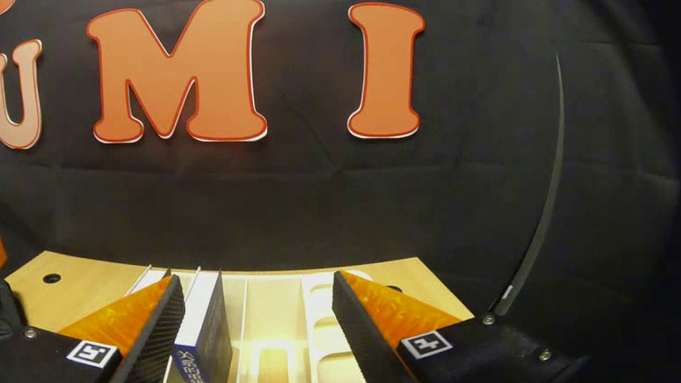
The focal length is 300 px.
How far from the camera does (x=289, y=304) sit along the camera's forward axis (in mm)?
407

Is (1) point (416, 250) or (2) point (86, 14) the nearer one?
(2) point (86, 14)

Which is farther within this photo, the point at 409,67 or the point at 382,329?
the point at 409,67

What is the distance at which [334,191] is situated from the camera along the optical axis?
0.570 metres

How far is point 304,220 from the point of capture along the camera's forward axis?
1.931ft

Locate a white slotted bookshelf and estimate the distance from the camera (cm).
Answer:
(321,356), 27.4 cm

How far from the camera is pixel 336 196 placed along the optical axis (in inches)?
22.68

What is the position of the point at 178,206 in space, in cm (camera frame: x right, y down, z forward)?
(-31.9, 4.1, 51.8)

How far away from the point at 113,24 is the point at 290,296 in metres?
0.620

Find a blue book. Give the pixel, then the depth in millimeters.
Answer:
(206,347), 215 millimeters

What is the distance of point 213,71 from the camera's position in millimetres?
411

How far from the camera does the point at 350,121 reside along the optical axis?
0.504 meters

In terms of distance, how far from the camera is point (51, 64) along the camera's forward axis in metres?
0.311

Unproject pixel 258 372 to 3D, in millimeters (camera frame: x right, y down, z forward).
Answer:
(-94, 324, 361)

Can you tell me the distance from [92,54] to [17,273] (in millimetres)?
680

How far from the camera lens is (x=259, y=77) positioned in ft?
1.431

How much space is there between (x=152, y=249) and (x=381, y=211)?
52.5 cm

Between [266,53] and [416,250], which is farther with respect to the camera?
[416,250]

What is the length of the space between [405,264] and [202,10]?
750 millimetres
